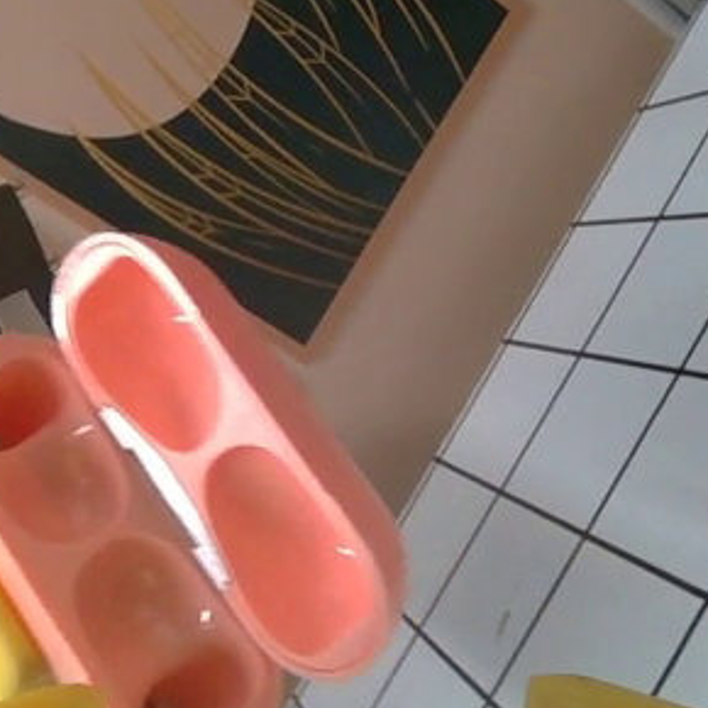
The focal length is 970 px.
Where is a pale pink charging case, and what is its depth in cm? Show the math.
Pixel: (184, 535)
Opposite edges: (40, 337), (280, 673)
Apparent span = sqrt((280 - 40)^2 + (673 - 337)^2) = 413 px
Real span ≈ 5.1 cm
Depth = focal length * real span / apparent span = 970 * 5.1 / 413 = 12.0 cm
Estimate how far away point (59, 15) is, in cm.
67.7
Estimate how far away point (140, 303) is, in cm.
11.7
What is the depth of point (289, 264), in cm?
73.4
